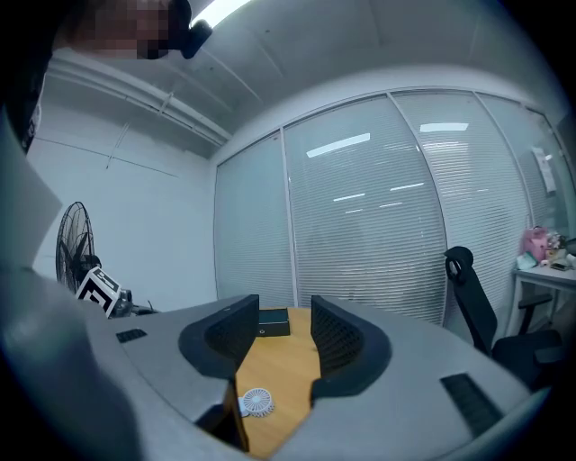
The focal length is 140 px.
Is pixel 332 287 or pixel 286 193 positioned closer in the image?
pixel 332 287

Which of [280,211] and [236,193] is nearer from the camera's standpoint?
[280,211]

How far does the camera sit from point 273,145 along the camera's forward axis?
1308mm

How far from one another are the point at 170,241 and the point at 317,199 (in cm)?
163.6

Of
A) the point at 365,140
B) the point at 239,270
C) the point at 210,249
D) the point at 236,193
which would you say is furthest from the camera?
the point at 210,249

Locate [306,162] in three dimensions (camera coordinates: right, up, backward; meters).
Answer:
(0.167, 0.578, -1.101)

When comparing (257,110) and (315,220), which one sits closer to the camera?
(315,220)

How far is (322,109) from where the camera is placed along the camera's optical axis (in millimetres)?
1040

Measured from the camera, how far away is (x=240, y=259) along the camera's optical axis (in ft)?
4.487

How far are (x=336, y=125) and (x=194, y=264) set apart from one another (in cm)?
210.9

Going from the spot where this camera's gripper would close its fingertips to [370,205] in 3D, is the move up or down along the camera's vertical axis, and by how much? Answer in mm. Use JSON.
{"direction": "up", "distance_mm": 216}

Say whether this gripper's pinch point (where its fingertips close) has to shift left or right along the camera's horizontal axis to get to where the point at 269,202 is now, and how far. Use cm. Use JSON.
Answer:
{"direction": "left", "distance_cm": 15.5}

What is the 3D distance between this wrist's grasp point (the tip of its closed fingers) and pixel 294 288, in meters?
1.022

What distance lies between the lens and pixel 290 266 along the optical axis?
108.7 centimetres

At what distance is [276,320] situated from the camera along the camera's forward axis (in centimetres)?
55.1

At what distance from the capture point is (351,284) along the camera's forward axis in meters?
0.851

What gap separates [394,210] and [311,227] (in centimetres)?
59.4

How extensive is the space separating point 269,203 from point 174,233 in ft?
3.965

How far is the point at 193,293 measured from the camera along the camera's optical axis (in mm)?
1356

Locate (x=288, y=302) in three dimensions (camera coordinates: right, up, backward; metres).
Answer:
(0.012, -0.602, -1.060)

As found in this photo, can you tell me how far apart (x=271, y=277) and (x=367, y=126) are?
1519 millimetres

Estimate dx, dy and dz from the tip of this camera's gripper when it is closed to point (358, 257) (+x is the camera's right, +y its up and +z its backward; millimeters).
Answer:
(488, -136, -742)

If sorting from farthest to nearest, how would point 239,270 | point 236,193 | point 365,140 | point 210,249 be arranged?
1. point 210,249
2. point 236,193
3. point 239,270
4. point 365,140

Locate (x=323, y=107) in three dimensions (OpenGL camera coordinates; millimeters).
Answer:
(352, 1178, -1036)

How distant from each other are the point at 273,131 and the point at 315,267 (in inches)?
57.02

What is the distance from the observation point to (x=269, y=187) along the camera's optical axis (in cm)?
126.6

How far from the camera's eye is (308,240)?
1038 millimetres
